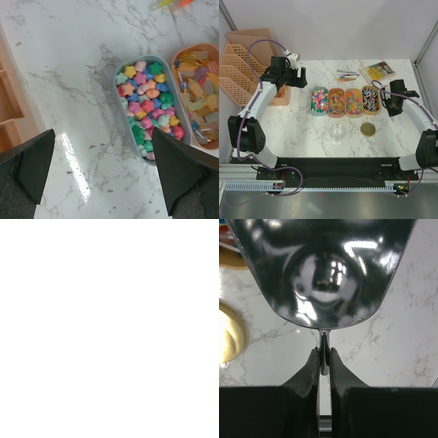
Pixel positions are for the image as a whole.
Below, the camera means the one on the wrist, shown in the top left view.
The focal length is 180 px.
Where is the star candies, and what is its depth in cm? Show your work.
Location: (149, 105)
Endpoints: (127, 117), (172, 101)
Apparent size = sqrt((172 - 127)**2 + (117 - 101)**2) = 48 px
Actual size ~ 8.9 cm
Distance = focal length * actual size / apparent size = 180 * 8.9 / 48 = 33.4 cm
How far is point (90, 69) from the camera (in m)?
0.333
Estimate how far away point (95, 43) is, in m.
0.333
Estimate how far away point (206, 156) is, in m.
0.087
